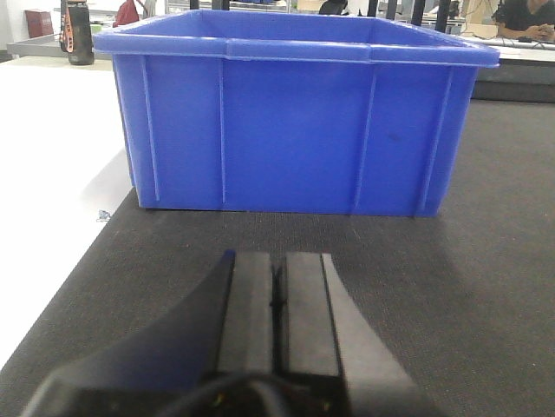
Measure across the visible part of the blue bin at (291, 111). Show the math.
Real span ≈ 32.4 cm
Opposite edges: (118, 107), (465, 117)
Span in the image = √((465 − 118)² + (117 − 107)²) = 347 px
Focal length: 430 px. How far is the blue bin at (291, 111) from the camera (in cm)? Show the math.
Distance from the camera = focal length × real span / span in the image = 430 × 32.4 / 347 = 40.1 cm
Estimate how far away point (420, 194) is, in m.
0.436
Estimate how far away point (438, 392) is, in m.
0.254
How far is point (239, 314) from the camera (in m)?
0.084
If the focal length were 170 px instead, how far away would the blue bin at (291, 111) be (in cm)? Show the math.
Distance from the camera = focal length × real span / span in the image = 170 × 32.4 / 347 = 15.9 cm
